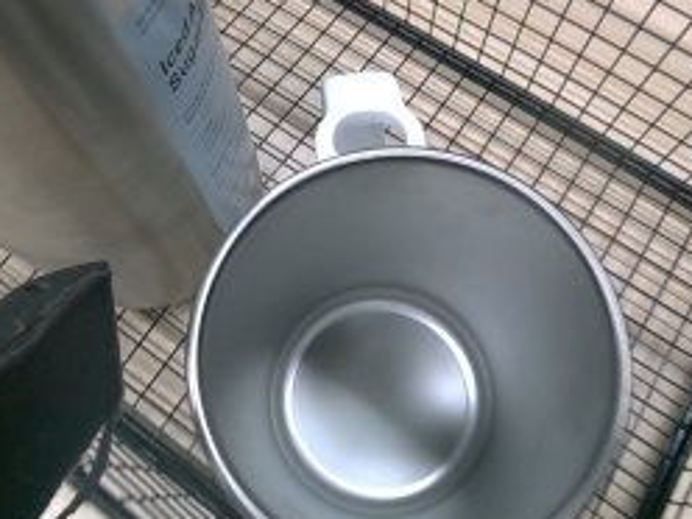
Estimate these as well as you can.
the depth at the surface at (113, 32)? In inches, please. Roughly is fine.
4 inches from the camera.
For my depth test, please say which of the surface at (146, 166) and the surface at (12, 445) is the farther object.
Looks like the surface at (146, 166).
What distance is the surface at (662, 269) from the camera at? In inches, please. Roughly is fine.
The surface at (662, 269) sits about 10 inches away.
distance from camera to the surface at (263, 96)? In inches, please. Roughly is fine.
10 inches or so.
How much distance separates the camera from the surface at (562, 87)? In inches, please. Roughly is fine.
The camera is 10 inches from the surface at (562, 87).
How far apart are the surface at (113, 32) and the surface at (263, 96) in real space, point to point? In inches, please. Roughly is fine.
Looks like 6 inches.
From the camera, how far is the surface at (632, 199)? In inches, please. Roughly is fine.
Roughly 10 inches from the viewpoint.
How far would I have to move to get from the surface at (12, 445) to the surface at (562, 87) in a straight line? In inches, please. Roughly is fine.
About 10 inches, straight-line.
